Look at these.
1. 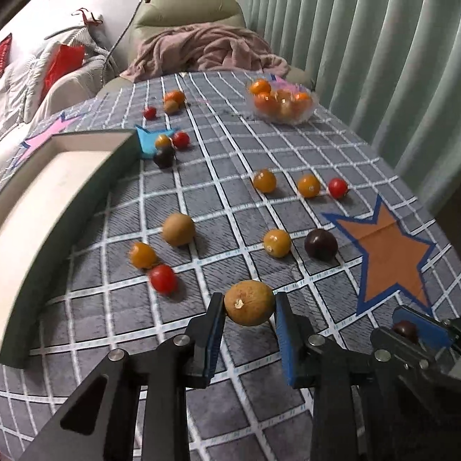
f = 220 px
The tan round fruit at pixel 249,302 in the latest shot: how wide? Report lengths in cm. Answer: My estimate is 2.6 cm.
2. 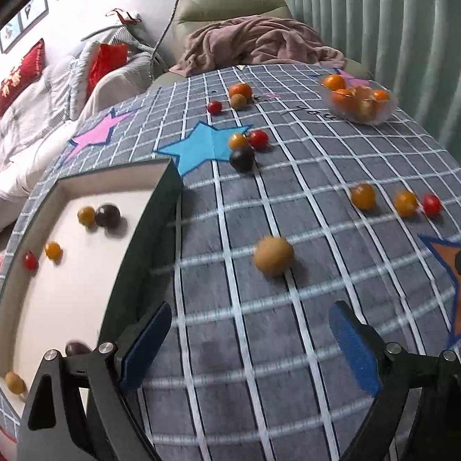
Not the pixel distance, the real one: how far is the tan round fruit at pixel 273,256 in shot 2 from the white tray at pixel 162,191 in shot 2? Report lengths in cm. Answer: ~10.8 cm
